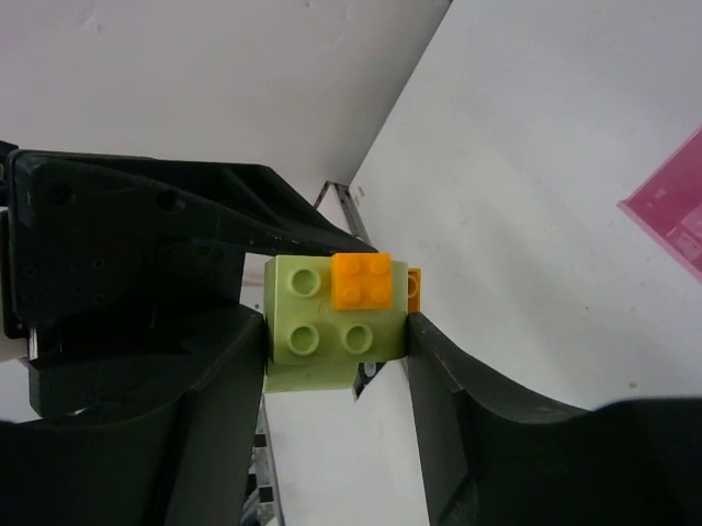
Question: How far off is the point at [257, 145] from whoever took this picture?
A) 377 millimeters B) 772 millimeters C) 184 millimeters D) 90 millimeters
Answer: B) 772 millimeters

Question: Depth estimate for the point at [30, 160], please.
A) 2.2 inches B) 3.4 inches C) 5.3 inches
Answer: C) 5.3 inches

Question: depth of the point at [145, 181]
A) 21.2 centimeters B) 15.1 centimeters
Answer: B) 15.1 centimeters

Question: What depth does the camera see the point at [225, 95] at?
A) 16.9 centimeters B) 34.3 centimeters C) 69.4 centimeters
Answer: C) 69.4 centimeters

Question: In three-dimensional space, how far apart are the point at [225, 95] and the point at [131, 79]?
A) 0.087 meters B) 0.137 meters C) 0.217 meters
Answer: B) 0.137 meters

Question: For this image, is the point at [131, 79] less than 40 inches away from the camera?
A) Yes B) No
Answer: A) Yes

